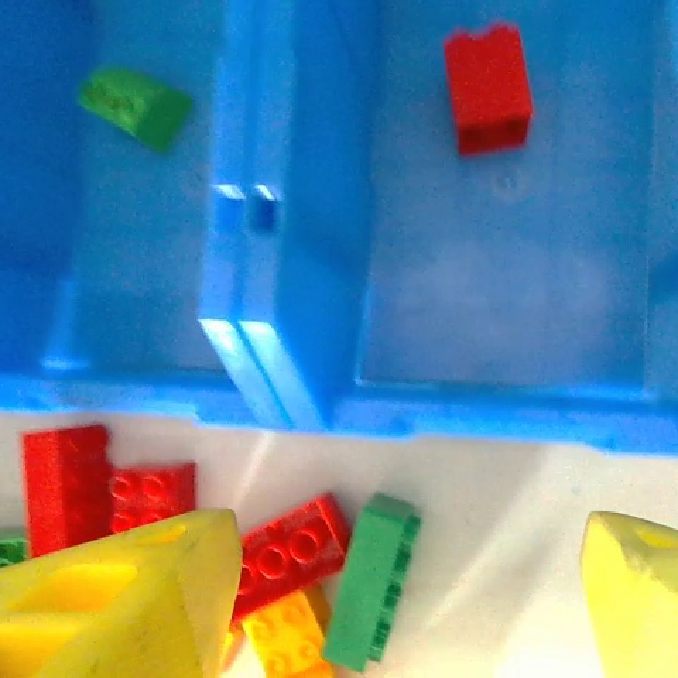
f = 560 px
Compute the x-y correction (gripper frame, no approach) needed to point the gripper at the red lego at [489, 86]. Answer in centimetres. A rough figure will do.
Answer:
Move 3 centimetres to the right and 6 centimetres up.
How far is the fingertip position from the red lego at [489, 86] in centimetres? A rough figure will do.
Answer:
About 19 centimetres from the red lego at [489, 86].
